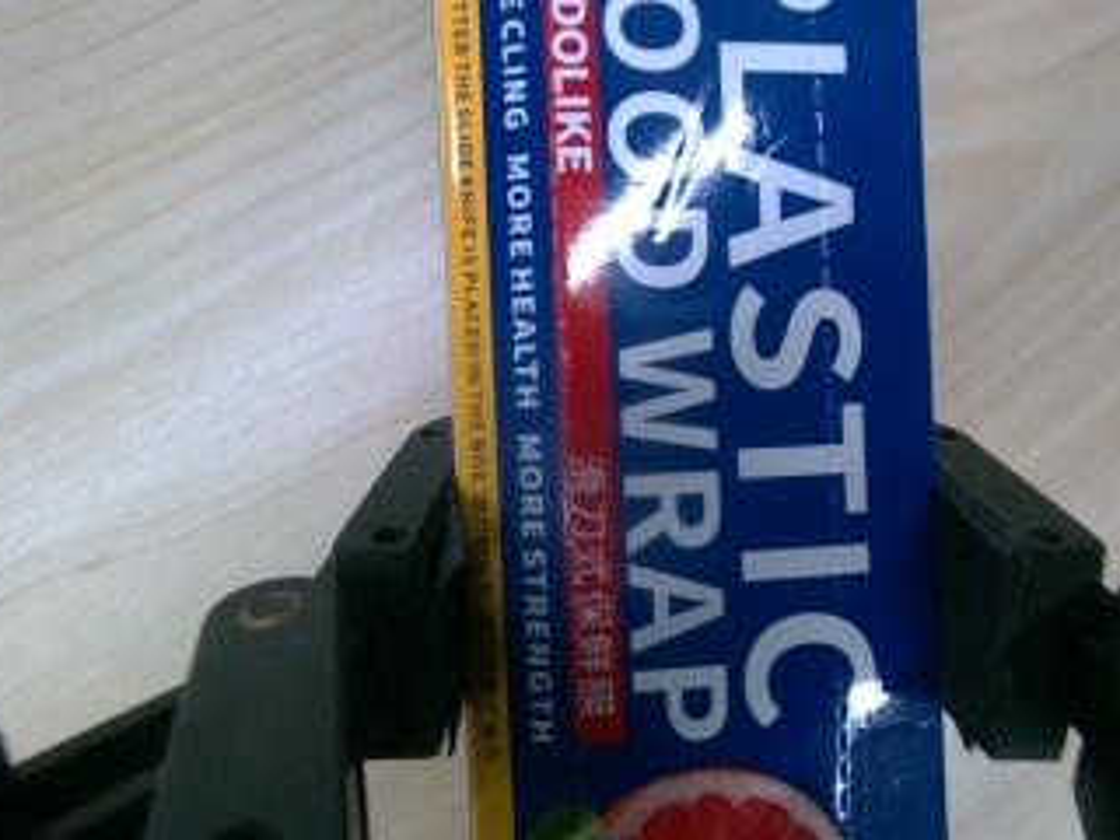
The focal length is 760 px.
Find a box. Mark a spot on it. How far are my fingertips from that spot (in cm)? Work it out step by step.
Where the fingertips would meet: at (670, 470), depth ≈ 11.4 cm
Box: at (684, 190), depth ≈ 8.5 cm
Forward = object depth - fingertip depth = 8.5 - 11.4 = -2.9 cm
Right of the fingertips ≈ -0.1 cm
Down from the fingertips ≈ -3.3 cm
Straight-line distance = √(forward² + right² + down²) = √((-2.9)² + (-0.1)² + (-3.3)²) = 4.4 cm
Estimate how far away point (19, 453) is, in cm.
11.9
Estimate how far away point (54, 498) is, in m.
0.120
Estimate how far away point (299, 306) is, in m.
0.126
